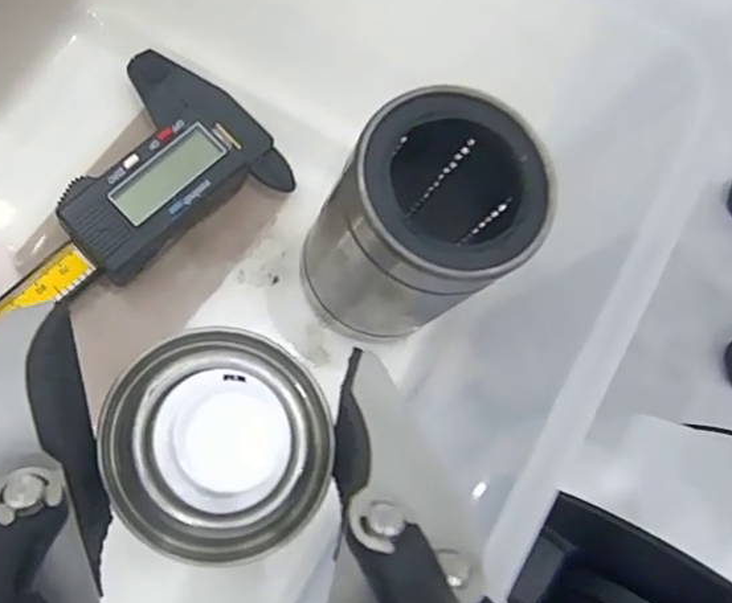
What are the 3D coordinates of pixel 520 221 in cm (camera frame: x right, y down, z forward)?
(3.7, -1.9, 16.9)

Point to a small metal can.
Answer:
[219, 448]

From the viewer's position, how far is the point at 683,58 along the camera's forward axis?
0.16m

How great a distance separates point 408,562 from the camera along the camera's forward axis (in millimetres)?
87

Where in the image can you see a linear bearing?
(424, 221)

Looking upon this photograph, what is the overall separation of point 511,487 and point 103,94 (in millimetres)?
193

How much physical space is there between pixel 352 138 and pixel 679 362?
1020mm

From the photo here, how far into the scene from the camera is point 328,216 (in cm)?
18.6

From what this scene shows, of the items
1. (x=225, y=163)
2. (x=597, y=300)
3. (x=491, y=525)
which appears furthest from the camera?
(x=225, y=163)

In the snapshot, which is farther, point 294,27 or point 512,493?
point 294,27

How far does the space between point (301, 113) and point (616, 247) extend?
132 mm

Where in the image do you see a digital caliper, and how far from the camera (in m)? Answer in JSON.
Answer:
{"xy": [175, 189], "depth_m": 0.203}

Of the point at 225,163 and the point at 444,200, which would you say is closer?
the point at 444,200

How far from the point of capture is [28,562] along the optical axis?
0.248 ft

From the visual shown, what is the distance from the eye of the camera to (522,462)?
0.419 feet

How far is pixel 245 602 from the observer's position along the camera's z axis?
18.8cm

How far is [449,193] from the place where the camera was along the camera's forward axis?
0.603 ft

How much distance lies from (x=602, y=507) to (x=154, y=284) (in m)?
0.58

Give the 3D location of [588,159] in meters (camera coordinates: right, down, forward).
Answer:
(0.056, -0.036, 0.182)

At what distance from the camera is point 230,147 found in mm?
213
